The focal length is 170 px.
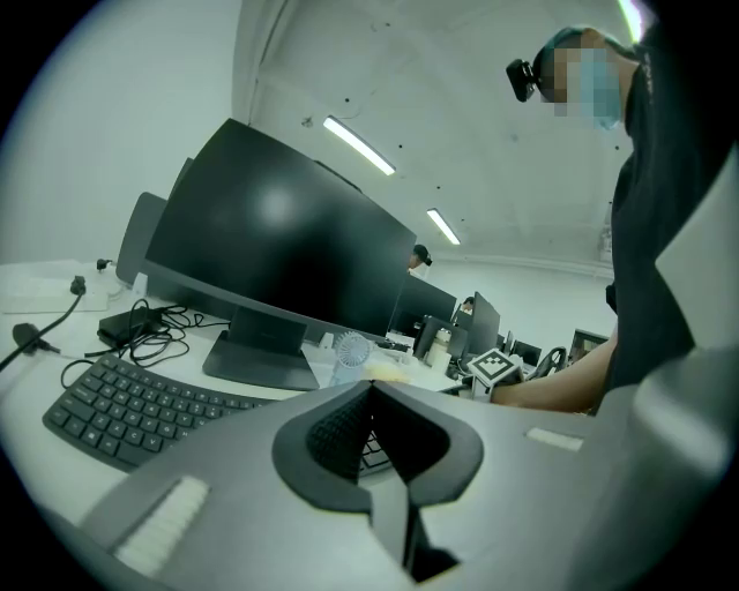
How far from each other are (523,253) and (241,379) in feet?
16.704

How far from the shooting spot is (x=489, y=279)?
12.312 feet

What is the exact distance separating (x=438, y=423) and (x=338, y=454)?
2.01 inches

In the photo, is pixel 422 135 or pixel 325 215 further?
pixel 422 135

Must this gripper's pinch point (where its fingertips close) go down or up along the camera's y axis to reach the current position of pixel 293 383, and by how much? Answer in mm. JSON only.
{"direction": "down", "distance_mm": 110}

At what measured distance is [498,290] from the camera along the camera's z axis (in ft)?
11.611

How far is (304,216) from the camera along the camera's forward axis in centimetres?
30.1

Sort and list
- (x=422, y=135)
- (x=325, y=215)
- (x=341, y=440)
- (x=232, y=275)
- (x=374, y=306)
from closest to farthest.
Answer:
(x=341, y=440)
(x=232, y=275)
(x=325, y=215)
(x=374, y=306)
(x=422, y=135)

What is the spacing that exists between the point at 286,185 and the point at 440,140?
9.386ft

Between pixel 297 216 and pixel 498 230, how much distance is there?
4374mm

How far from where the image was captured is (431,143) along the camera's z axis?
2034 millimetres

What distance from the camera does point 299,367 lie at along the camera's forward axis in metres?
0.345

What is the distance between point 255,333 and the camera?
0.336 meters

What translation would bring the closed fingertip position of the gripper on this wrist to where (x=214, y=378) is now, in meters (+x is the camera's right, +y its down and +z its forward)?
(-0.244, 0.075, 0.089)

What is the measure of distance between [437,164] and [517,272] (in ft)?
10.108

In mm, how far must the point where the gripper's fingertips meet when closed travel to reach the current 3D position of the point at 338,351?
226

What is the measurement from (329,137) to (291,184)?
10.539 ft

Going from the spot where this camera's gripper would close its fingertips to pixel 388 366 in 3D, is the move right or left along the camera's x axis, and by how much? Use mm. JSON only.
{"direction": "right", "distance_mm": 43}

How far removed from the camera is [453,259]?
4.472m

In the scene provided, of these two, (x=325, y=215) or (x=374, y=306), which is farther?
(x=374, y=306)

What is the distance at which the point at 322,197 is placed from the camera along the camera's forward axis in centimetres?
31.5

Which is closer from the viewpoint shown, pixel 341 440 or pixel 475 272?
pixel 341 440

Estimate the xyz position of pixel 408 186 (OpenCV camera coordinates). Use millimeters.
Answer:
(775, -2136, 3076)

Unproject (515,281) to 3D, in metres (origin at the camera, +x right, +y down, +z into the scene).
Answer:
(3.417, -0.311, 3.357)

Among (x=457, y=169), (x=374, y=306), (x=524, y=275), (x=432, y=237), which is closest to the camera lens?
(x=374, y=306)

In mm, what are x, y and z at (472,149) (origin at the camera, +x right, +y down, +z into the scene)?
(1480, -2070, 1834)

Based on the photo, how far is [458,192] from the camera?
275.0 centimetres
